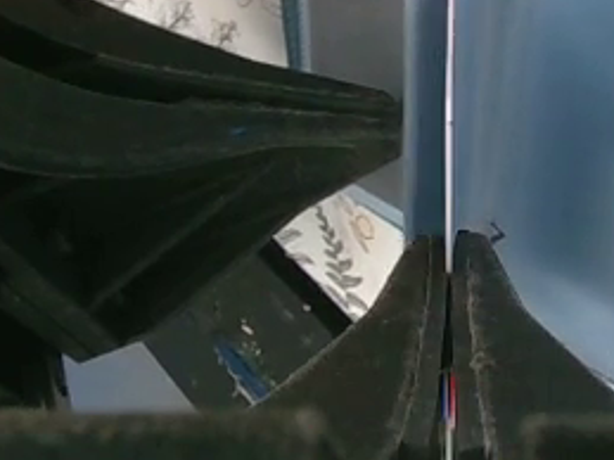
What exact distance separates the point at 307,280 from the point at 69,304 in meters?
0.137

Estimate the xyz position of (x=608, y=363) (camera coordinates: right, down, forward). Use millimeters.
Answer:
(67, 30, 204)

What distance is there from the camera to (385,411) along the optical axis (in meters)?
0.081

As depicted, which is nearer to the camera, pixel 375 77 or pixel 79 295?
pixel 79 295

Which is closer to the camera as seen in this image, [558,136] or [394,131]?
[558,136]

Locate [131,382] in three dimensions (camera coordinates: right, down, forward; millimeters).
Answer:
(-86, 76, 498)

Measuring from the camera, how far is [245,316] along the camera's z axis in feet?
1.198

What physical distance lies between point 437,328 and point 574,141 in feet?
0.311

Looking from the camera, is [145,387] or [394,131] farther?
[145,387]

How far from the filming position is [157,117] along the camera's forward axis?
179 mm

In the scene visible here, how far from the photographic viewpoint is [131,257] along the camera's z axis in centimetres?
20.0

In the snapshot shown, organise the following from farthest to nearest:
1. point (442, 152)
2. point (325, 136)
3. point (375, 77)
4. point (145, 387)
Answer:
point (145, 387), point (375, 77), point (325, 136), point (442, 152)

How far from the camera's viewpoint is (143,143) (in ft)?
0.571

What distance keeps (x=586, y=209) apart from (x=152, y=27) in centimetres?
9.7

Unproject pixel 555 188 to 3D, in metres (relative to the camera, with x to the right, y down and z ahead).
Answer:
(0.053, -0.009, 0.194)

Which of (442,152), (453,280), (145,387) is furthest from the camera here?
(145,387)

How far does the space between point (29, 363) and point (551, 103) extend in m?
0.119

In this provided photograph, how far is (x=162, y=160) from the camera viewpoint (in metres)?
0.176

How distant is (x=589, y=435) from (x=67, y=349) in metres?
0.185

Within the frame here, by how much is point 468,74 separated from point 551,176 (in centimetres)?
3.1

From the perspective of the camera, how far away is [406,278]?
0.121m

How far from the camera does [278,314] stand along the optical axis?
0.343m

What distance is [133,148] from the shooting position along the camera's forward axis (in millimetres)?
172
